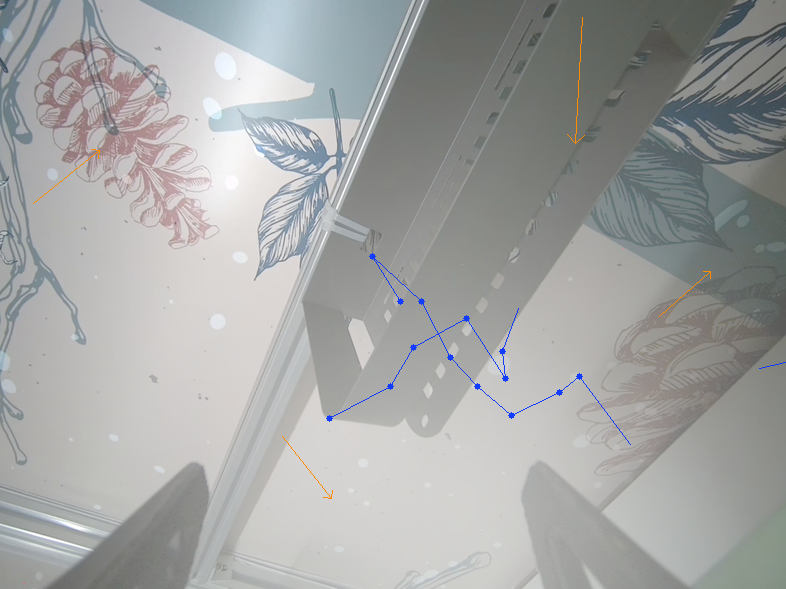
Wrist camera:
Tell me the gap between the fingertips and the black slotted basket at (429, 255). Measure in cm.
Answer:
The gap is 7.4 centimeters.
